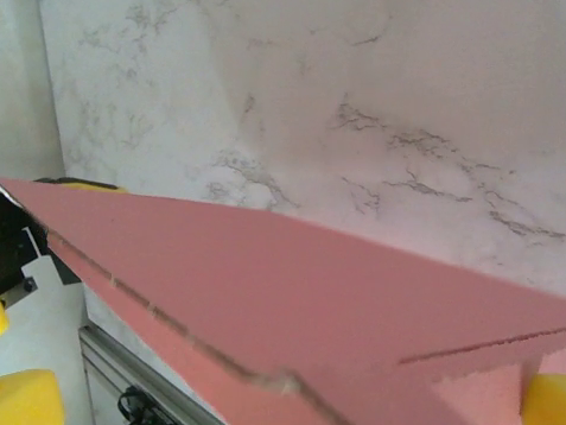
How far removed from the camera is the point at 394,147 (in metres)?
0.227

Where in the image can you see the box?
(301, 295)

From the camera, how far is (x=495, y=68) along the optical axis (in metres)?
0.183

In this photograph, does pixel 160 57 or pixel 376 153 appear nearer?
pixel 376 153

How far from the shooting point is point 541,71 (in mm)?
170

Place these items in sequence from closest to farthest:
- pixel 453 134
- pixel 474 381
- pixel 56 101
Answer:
pixel 474 381 < pixel 453 134 < pixel 56 101

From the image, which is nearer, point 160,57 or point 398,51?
point 398,51

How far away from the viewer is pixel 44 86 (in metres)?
0.700

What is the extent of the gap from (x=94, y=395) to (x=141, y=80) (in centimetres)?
57.1

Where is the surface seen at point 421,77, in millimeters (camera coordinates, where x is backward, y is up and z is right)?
(-209, 60, 62)

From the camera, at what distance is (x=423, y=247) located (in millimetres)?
224

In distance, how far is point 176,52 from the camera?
0.373 m

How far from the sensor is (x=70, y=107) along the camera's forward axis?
1.984 feet

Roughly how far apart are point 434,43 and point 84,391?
0.796 metres

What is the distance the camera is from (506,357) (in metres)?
0.102

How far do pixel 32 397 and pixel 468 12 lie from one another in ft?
0.643

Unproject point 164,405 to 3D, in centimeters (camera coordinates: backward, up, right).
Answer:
(-51.6, -21.4, -13.1)

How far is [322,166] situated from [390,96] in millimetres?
61
